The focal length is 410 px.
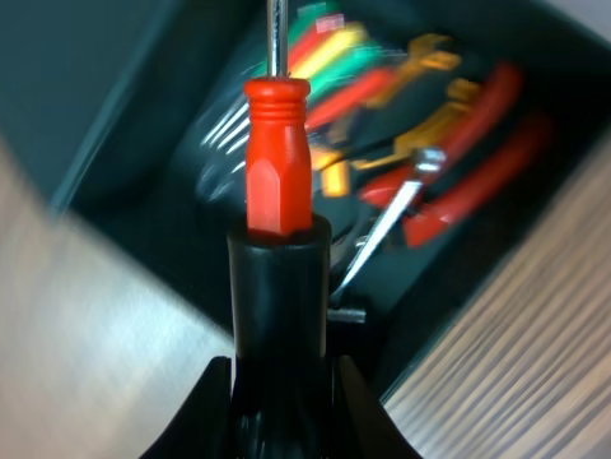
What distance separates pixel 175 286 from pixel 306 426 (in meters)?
0.159

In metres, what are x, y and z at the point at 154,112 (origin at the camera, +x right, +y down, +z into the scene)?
(-0.081, -0.062, 0.218)

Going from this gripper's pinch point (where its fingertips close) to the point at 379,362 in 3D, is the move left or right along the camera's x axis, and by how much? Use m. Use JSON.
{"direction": "right", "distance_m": 0.044}

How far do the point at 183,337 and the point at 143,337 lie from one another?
31mm

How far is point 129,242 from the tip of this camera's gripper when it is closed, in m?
0.157

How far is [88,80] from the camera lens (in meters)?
0.191

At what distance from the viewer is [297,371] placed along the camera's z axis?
0.072 meters

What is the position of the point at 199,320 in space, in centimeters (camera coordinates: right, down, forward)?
(-7.4, 6.3, 28.2)

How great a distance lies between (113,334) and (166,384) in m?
0.052

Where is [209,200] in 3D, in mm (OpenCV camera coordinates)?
(-62, -18, 264)

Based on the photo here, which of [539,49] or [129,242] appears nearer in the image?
[539,49]

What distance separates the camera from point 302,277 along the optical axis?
0.222 feet

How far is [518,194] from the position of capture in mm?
209

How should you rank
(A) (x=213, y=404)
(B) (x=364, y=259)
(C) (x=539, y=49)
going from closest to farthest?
(A) (x=213, y=404), (C) (x=539, y=49), (B) (x=364, y=259)

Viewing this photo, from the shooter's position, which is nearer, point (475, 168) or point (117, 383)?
point (475, 168)

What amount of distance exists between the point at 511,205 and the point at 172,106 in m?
0.187

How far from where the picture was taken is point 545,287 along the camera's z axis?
0.836ft

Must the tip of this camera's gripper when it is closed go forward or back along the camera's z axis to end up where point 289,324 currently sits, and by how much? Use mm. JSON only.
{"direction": "back", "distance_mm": 25}

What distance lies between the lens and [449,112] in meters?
0.225

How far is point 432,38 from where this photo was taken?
227mm

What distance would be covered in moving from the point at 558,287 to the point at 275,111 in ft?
0.820

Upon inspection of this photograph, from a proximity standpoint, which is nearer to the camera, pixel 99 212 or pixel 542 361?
pixel 99 212

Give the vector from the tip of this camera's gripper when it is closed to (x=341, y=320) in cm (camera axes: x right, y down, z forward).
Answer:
(2.8, 2.3, 16.5)

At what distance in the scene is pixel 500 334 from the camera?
0.262 meters

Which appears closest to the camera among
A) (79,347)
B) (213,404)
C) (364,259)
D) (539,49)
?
(213,404)

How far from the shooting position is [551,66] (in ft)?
0.640

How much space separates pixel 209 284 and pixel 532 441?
0.755ft
